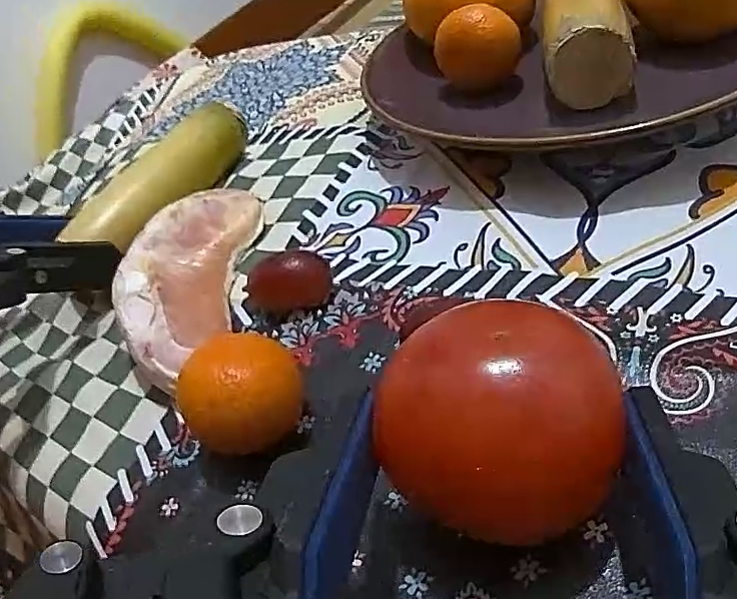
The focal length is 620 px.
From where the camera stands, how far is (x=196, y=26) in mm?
1503

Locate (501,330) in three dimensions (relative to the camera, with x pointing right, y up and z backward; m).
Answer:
(0.023, -0.005, -0.107)

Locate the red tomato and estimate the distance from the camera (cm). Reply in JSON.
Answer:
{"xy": [500, 418], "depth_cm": 9.6}

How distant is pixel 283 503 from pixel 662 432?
6.1cm

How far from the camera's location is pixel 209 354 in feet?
0.51

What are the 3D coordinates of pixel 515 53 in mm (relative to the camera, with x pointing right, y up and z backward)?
(57, 99, -231)

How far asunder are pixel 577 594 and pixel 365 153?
19.7 cm

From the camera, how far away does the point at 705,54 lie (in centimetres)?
21.2

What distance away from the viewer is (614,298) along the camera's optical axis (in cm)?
15.9

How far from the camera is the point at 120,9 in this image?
1.28m

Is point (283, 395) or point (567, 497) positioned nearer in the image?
point (567, 497)

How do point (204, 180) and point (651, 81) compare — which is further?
point (204, 180)

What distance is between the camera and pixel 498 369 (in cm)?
10.0

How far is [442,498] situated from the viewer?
0.333 ft

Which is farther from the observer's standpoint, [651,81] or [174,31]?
[174,31]

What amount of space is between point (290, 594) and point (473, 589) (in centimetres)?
6.1

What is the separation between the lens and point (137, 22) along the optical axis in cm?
131.4

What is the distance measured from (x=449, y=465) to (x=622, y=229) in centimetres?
11.2
